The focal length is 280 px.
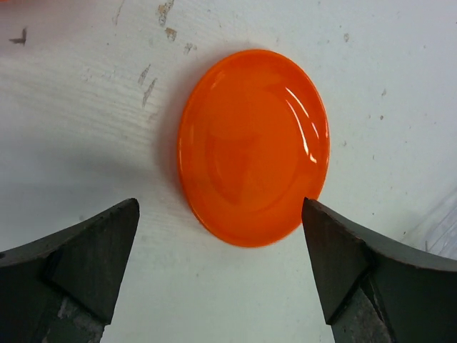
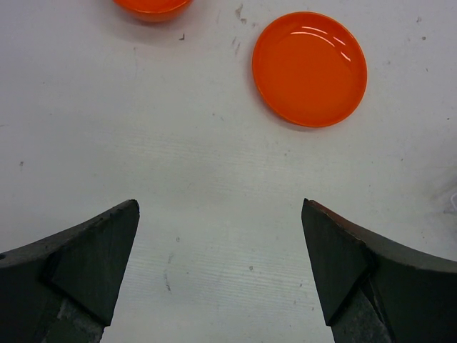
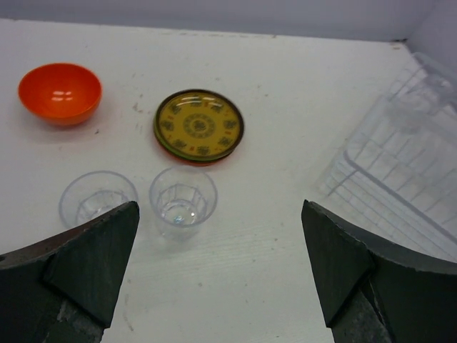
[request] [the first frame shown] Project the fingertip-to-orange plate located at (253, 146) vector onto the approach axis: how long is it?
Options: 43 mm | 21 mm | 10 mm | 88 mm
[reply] 88 mm
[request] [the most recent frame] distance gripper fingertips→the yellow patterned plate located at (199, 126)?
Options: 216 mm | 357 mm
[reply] 357 mm
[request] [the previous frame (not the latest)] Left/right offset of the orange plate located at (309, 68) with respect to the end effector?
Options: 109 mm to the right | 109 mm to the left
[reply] 109 mm to the right
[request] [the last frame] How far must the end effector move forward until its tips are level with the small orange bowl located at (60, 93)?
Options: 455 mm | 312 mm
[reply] 312 mm
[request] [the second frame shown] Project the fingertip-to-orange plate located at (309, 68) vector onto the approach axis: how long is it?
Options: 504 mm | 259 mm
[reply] 259 mm
